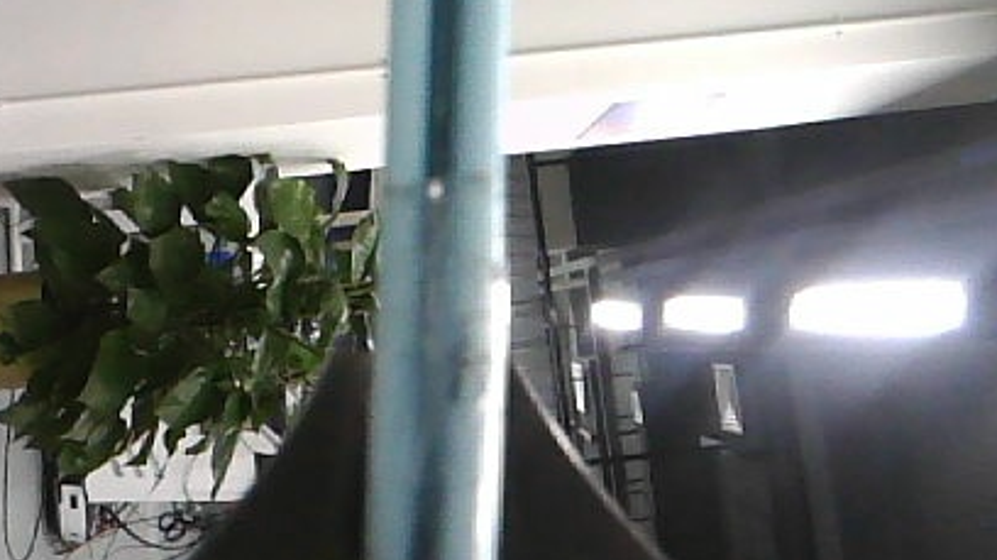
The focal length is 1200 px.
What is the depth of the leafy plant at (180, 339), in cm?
286.0
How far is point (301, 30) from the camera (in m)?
2.736
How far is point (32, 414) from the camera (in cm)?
288.2
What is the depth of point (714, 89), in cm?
282.1
